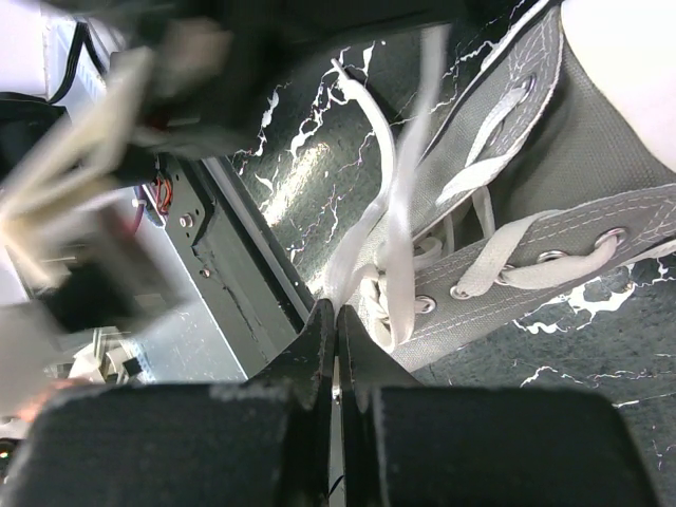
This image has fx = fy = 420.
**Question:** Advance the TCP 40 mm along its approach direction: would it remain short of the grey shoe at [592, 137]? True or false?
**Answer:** False

